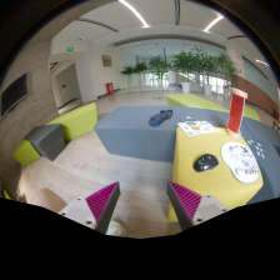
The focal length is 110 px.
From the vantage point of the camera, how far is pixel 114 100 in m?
3.509

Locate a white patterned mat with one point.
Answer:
(241,159)

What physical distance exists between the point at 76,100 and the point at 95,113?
5554 mm

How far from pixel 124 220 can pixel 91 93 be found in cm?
495.9

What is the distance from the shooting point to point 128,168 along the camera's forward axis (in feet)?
2.989

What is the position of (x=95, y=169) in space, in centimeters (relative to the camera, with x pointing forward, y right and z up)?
(92.8, -41.2, -27.4)

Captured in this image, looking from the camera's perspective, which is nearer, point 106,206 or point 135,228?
point 106,206

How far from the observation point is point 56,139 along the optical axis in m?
1.115

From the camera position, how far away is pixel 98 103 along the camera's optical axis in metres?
3.668

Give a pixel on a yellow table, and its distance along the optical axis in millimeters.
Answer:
[190, 152], 388 millimeters

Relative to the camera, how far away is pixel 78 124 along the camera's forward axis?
4.554ft

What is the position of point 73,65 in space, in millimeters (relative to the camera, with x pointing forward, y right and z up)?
(4356, -4001, 4419)

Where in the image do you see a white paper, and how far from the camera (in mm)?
(195, 127), 542 mm

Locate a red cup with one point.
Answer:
[236,111]

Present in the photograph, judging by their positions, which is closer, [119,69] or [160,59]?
[160,59]

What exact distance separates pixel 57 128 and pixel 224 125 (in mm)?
1745

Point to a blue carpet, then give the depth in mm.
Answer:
(132, 129), 739 mm

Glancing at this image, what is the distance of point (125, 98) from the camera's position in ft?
11.765

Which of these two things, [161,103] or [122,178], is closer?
[122,178]

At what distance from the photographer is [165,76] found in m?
5.183

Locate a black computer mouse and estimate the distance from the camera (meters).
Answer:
[205, 163], 0.299 meters

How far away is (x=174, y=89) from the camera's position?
4.316m

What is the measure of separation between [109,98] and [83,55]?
2649 millimetres
